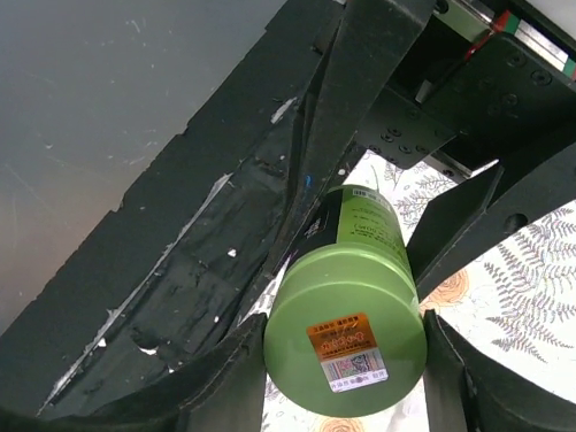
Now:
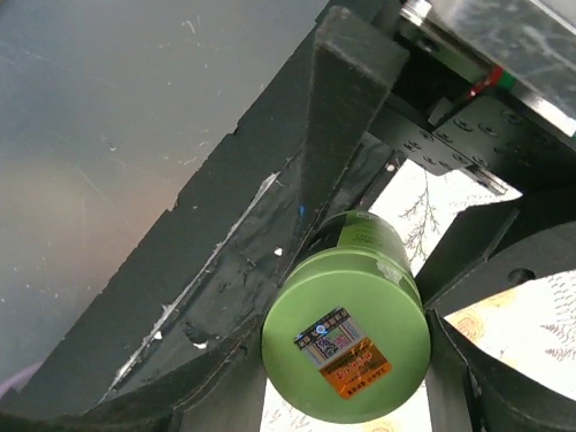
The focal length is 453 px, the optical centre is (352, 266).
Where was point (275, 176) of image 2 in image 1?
[227, 177]
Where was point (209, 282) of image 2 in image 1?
[159, 284]
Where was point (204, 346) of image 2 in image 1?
[154, 351]
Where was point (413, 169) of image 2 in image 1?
[366, 172]
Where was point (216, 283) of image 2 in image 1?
[166, 286]
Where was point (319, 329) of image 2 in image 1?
moved
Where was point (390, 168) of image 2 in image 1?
[341, 172]
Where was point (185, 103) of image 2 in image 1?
[130, 103]
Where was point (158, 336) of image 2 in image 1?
[101, 343]
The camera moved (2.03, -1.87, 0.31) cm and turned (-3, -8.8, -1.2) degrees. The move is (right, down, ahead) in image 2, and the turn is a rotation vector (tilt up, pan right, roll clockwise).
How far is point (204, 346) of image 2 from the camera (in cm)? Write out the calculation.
Match in image 1: (154, 351)
Lens distortion: small
Corrected for the turn = (154, 351) rotated by (3, 8.8, 1.2) degrees = (232, 320)
Shift in x = 232 − 204 = 28 px
Pixels from centre = 232 − 352 = -120 px
Depth = (focal length × move right − pixels from centre × move ahead) / shift = (453 × 2.03 − (-120) × 0.31) / 28 = (919.59 − (-37.2)) / 28 = 956.79 / 28 = 34.2 cm
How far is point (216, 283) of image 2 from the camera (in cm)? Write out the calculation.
Match in image 1: (166, 286)
Lens distortion: small
Corrected for the turn = (166, 286) rotated by (3, 8.8, 1.2) degrees = (243, 259)
Shift in x = 243 − 216 = 27 px
Pixels from centre = 243 − 352 = -109 px
Depth = (focal length × move right − pixels from centre × move ahead) / shift = (453 × 2.03 − (-109) × 0.31) / 27 = (919.59 − (-33.79)) / 27 = 953.38 / 27 = 35.3 cm
